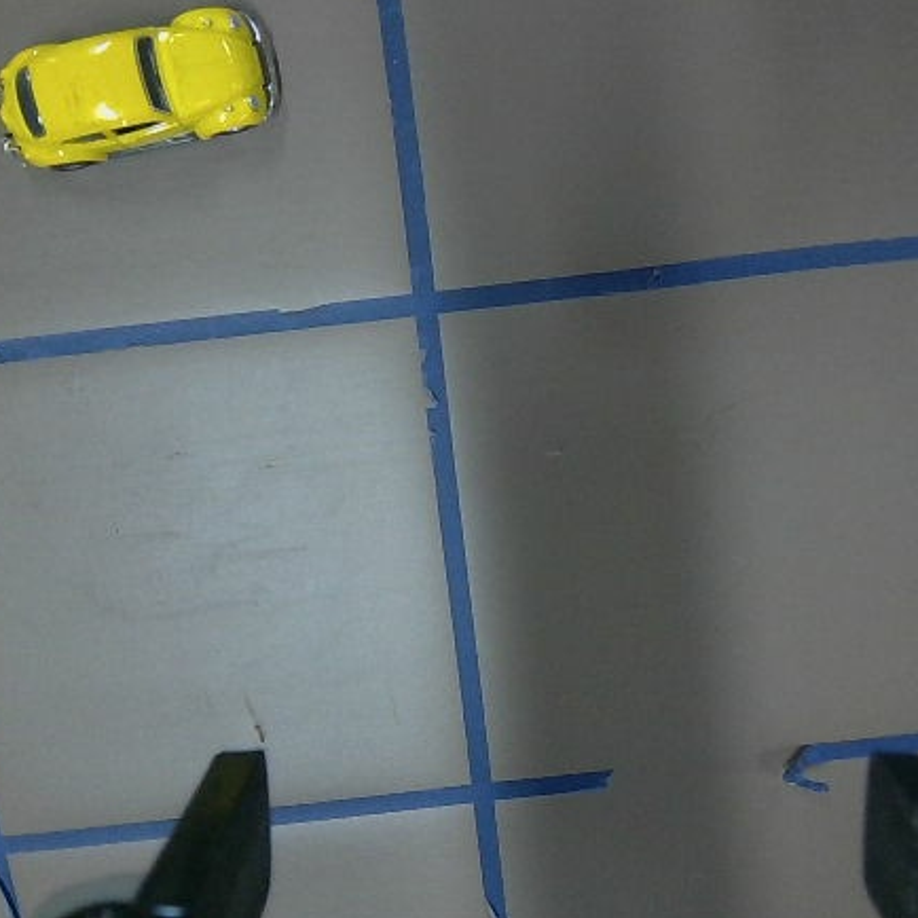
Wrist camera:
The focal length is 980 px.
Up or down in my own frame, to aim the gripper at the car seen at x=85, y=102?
up
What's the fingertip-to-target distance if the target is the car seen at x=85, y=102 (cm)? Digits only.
33.4
